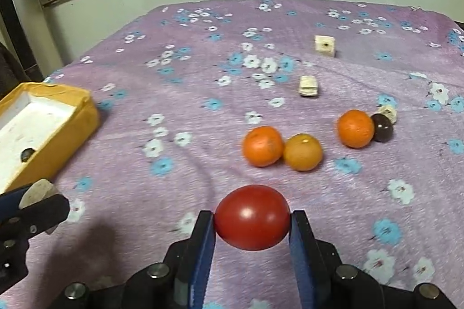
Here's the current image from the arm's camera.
[request] Judging sizes from this photo as if everything were the same distance away, would you underestimate or overestimate the size of the red tomato at [252, 216] relative to the dark fruit at [381, 127]?
[reply] overestimate
[request] Trimming one side off the image so that the dark fruit at [381, 127] is cut out, which side goes, the left or right?
[reply] right
[request] What sign is the purple flowered cloth at [456, 213]'s horizontal offset from centre if leftward counts as positive, positive or negative?
[reply] negative
[request] If the camera were focused on the dark fruit at [381, 127], would switching to the red tomato at [252, 216] mean focusing farther away?
[reply] no
[request] Would a leftward swipe starting at the dark fruit at [381, 127], as seen by the camera, head toward the red tomato at [252, 216]?
[reply] yes
